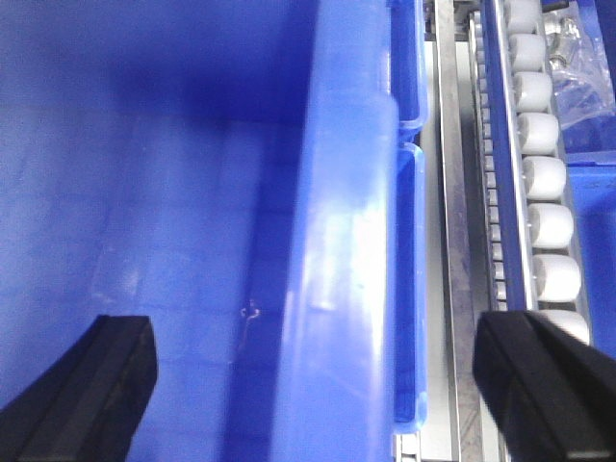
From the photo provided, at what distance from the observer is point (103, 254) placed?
276mm

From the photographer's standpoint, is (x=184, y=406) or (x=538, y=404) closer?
(x=538, y=404)

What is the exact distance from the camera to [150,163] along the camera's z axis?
296 mm

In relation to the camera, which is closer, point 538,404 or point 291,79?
point 538,404

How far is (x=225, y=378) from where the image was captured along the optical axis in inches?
10.00

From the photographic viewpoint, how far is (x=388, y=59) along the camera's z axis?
0.525 feet

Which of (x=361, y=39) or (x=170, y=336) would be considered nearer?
(x=361, y=39)

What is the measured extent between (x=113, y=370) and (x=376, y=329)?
6.0 centimetres

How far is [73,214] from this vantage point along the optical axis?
28.5cm

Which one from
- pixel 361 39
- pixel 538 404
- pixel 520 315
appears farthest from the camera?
pixel 361 39

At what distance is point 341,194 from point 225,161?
176mm

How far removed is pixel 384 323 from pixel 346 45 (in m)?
0.092

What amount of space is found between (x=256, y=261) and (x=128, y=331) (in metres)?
0.172

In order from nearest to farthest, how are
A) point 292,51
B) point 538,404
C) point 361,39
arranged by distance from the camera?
point 538,404
point 361,39
point 292,51

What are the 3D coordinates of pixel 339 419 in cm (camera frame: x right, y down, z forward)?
(0.7, 4.7, 11.0)

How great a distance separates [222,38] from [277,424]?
190 millimetres

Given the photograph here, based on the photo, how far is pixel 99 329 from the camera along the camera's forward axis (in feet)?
0.342

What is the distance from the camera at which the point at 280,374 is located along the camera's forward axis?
0.113 metres

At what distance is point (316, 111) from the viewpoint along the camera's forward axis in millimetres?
146

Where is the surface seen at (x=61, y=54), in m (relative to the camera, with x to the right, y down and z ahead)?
(-0.133, -0.088, 0.261)

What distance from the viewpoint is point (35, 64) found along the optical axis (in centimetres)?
26.8

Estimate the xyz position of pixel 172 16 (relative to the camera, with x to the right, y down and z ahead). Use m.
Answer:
(-0.064, -0.094, 0.227)

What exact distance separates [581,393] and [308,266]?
6.5 cm
